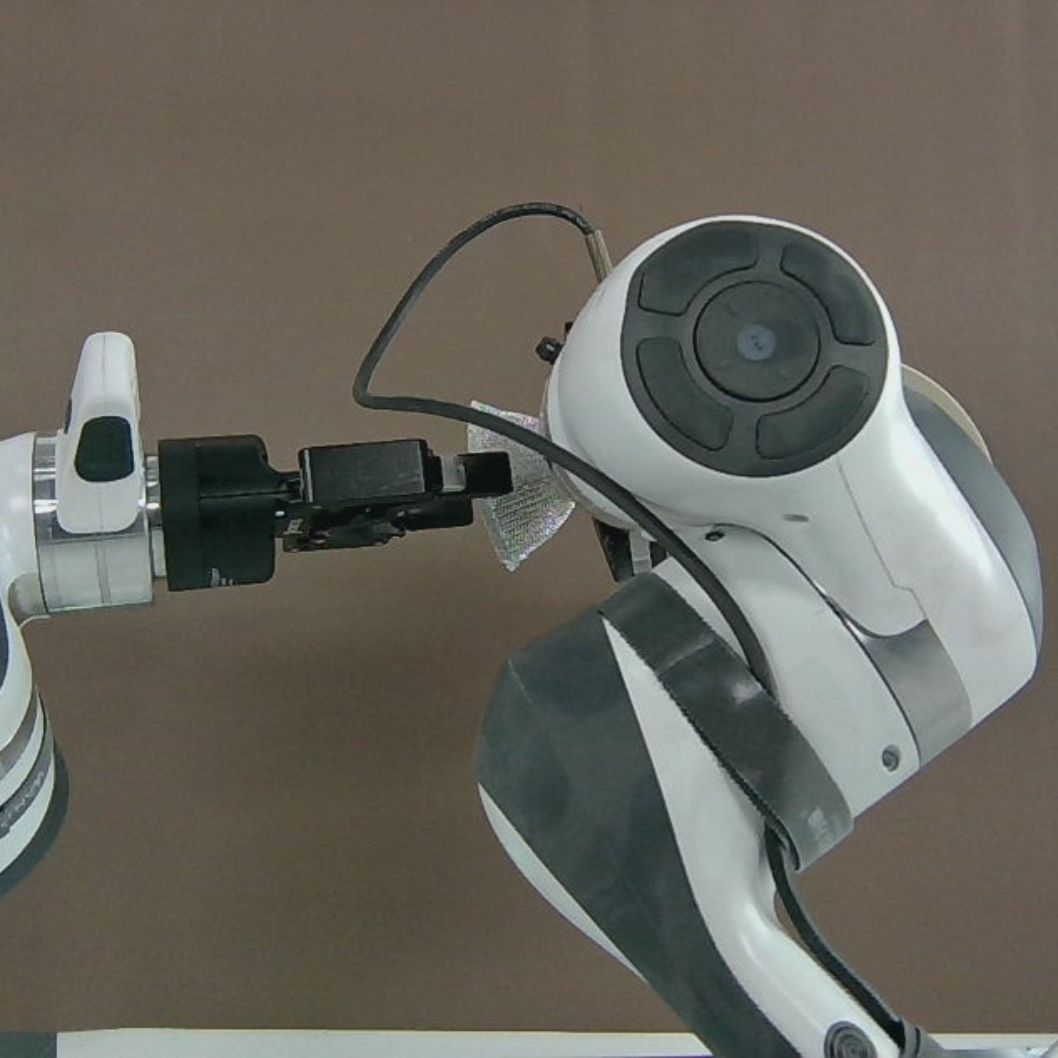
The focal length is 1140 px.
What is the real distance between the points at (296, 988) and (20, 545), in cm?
46.6
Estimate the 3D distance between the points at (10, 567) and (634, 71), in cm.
60.1
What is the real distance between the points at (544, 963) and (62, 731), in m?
0.39
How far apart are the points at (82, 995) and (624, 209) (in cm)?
69.3
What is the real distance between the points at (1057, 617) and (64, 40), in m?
0.87
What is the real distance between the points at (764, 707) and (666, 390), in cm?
9.3
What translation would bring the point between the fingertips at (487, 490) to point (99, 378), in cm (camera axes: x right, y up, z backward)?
-16.0, 5.2, 11.3
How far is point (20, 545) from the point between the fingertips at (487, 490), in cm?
22.5
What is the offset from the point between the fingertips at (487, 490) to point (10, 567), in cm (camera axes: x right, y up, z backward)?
-20.0, -3.0, 10.9
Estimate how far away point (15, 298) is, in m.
0.87
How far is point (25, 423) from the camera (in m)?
0.85
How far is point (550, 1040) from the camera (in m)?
0.81
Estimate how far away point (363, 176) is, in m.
0.88
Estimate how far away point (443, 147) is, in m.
0.89
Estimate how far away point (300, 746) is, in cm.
83.8
